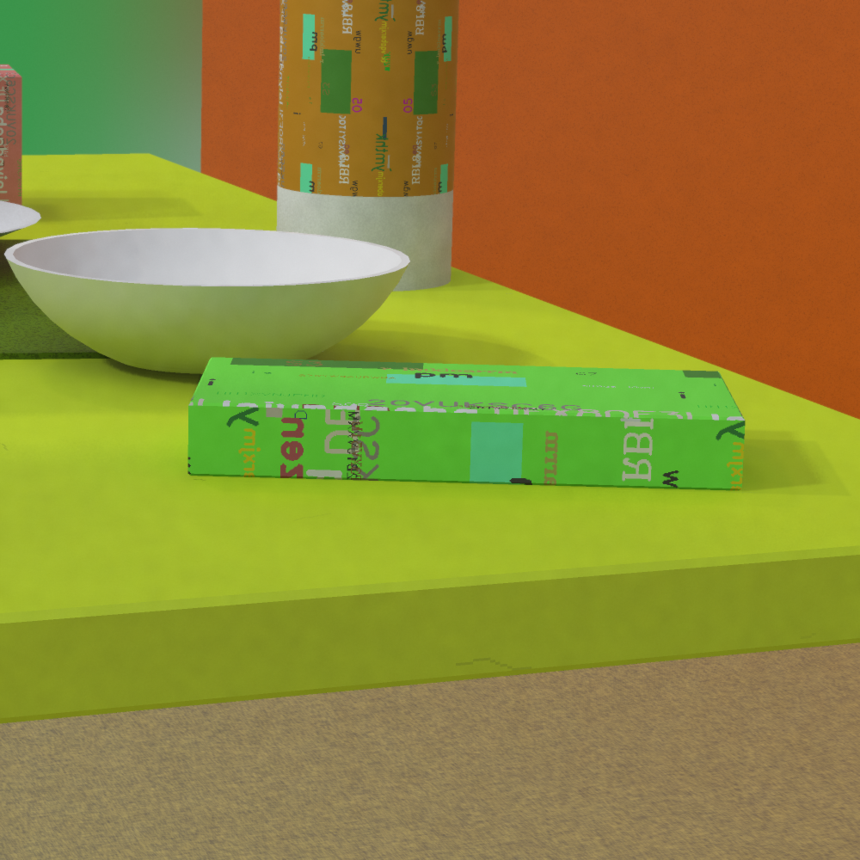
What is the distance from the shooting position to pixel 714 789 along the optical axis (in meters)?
2.958

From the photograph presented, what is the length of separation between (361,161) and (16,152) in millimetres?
254

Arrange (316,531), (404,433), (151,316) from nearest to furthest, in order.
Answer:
(316,531) < (404,433) < (151,316)

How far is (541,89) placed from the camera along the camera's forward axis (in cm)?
533.4

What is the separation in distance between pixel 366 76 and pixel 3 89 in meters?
0.258

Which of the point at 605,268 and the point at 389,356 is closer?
the point at 389,356

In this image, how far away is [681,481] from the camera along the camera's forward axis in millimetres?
817

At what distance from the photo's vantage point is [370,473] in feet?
2.680

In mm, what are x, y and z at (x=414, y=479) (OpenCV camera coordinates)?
(-5, 15, 817)

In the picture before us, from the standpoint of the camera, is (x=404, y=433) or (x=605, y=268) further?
(x=605, y=268)

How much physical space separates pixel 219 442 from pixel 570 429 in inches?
4.05

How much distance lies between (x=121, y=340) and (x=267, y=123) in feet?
17.278

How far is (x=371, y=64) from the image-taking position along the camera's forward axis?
3.773ft

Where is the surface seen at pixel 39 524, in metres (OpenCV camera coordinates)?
(-0.106, 0.026, 0.755)

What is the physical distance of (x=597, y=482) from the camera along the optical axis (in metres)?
0.817

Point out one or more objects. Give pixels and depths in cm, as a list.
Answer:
- bowl [205, 311]: 92.5 cm

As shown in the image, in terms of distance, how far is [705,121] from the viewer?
16.234ft

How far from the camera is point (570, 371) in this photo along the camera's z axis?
879 millimetres
